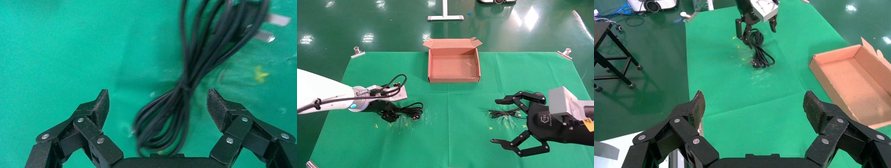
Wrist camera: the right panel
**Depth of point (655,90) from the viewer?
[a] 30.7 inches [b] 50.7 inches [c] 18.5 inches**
b

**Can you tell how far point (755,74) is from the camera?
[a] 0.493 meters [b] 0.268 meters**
a

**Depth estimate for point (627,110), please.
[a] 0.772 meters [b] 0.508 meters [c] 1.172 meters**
c

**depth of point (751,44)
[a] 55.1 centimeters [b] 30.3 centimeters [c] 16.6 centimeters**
a

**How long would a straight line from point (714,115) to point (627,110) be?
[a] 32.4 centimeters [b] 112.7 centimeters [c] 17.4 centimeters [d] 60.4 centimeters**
b

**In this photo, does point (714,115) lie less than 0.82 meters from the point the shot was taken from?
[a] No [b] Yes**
b

